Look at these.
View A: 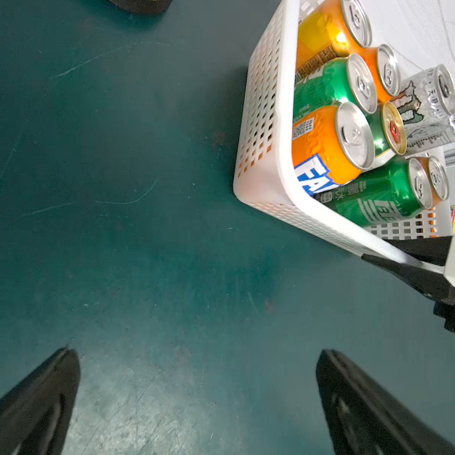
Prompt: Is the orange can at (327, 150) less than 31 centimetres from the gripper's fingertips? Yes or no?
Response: Yes.

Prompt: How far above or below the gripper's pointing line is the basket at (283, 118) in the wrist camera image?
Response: Up by 6.5 centimetres.

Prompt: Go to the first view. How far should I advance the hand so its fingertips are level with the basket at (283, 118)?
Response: 14.5 centimetres.

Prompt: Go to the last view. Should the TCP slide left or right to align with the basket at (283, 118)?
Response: Right.

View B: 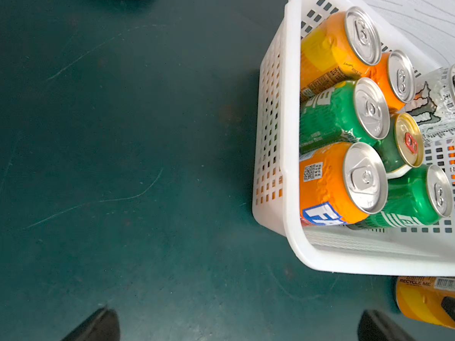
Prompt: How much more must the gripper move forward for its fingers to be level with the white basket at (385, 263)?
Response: 10.8 centimetres.

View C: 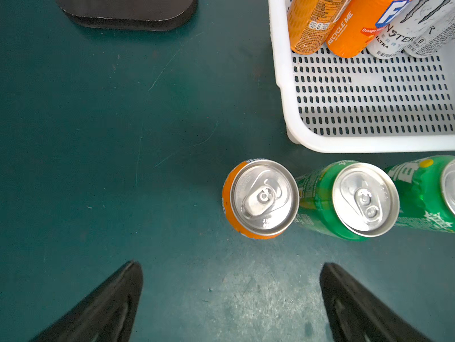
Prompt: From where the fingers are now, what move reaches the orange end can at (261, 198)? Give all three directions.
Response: Right by 2.3 centimetres, up by 0.2 centimetres and forward by 5.7 centimetres.

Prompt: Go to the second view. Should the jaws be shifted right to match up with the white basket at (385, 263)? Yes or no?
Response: Yes.

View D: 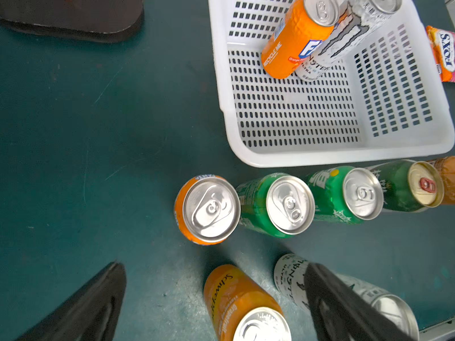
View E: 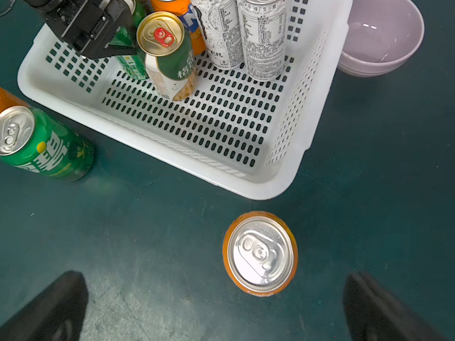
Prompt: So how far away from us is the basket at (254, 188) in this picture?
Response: 25.4 centimetres.

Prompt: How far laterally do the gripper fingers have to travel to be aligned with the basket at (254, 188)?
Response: Right by 4.1 centimetres.

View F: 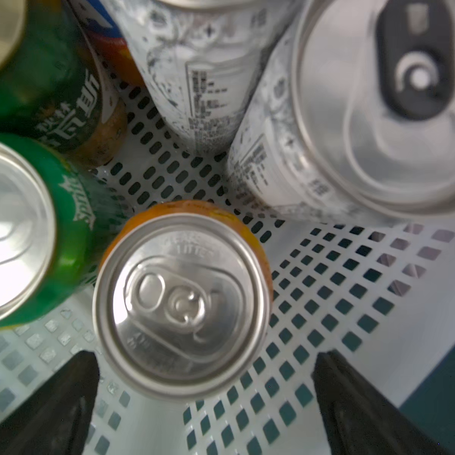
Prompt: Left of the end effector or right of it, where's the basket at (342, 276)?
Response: Right.

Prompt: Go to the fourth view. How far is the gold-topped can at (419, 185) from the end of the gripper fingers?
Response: 28.9 centimetres.

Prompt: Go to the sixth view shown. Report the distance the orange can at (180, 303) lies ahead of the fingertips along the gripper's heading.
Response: 1.6 centimetres.

